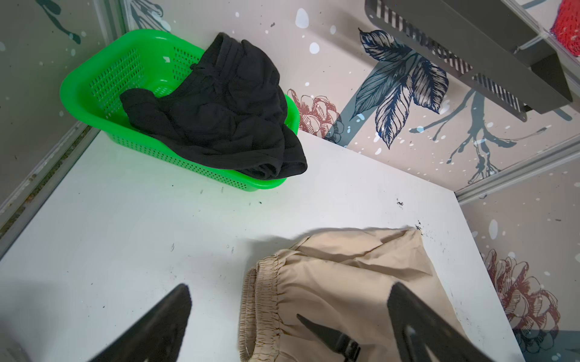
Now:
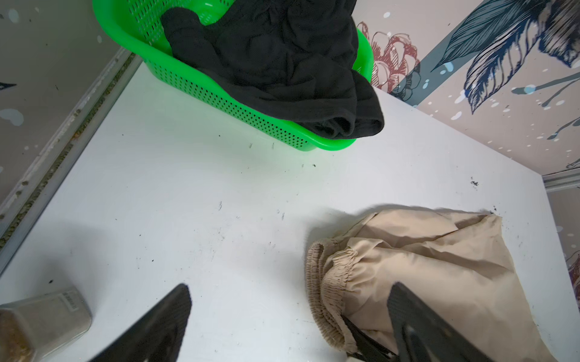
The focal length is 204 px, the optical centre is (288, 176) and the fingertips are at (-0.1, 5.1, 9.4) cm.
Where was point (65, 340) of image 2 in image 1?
out of view
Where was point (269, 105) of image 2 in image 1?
[211, 159]
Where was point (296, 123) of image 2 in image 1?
[235, 170]
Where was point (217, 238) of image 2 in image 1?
[169, 277]
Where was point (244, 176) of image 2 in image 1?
[195, 219]
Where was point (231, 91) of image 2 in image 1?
[178, 151]
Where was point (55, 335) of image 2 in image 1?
out of view
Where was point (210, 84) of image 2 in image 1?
[160, 146]
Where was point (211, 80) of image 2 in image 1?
[161, 144]
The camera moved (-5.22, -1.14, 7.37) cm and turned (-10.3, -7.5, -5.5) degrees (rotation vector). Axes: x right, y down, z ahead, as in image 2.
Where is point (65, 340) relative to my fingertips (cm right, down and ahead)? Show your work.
Same point in image 1: out of view, so can't triangulate
Depth by eye ≈ 18.5 cm
Right of the camera ≈ -20.3 cm
Down from the camera ≈ 14.0 cm
Offset = (right, down, depth) − fingertips = (-20.3, 14.0, 18.5) − (-0.1, 5.1, 9.4) = (-20.2, 8.9, 9.1) cm
Between the fingers? no
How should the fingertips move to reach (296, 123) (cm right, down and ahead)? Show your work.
Same point in image 1: (235, 170)
Lens distortion: small
Corrected for the turn = (235, 170) rotated by (10.3, 7.5, 5.5) degrees = (264, 129)
Shift in x = 264 − 296 = -32 px
Pixels from centre = 264 − 288 = -24 px
Depth = (focal length × move right − pixels from centre × move ahead) ÷ shift = (204 × (-5.22) − (-24) × 7.37) ÷ (-32) = (-1064.88 − (-176.88)) ÷ (-32) = -888 ÷ (-32) = 27.8 cm
Right of the camera ≈ 1.0 cm
Down from the camera ≈ -6.7 cm
Offset = (right, down, depth) − fingertips = (1.0, -6.7, 27.8) − (-0.1, 5.1, 9.4) = (1.1, -11.8, 18.4) cm
Between the fingers? no
